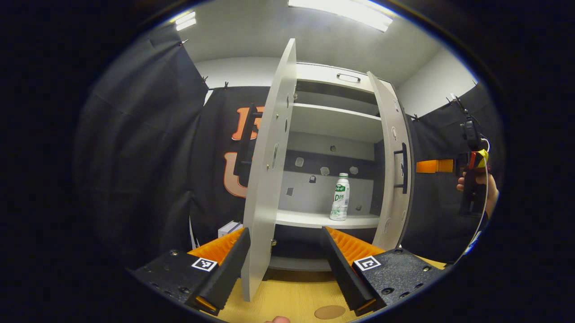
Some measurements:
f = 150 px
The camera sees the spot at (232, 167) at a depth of ninety-two centimetres.
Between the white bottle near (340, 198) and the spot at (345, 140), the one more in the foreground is the white bottle near (340, 198).
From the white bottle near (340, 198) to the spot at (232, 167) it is seventy-one centimetres.
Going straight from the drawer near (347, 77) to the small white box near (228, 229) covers eighty-seven centimetres.
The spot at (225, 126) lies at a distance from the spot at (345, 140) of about eighty-three centimetres.
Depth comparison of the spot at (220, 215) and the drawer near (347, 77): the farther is the spot at (220, 215).
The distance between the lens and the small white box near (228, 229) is forty-five centimetres.
